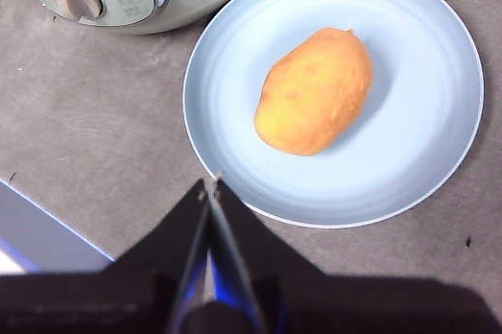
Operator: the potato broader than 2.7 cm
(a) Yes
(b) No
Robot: a
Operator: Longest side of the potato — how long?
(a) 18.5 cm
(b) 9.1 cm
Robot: b
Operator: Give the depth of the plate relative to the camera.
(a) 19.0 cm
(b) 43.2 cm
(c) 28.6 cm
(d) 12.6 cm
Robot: c
